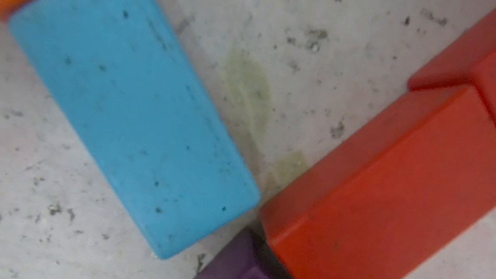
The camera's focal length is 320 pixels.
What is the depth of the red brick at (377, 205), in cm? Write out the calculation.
Actual size ≈ 5.9 cm
Edge pixels: (291, 272), (491, 119)
Size in the image = √((491 − 291)² + (272 − 119)²) = 252 px
Distance from the camera = focal length × actual size ÷ size in the image = 320 × 5.9 ÷ 252 = 7.5 cm
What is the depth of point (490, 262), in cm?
11.8
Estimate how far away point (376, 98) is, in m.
0.10
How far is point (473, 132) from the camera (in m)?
0.08
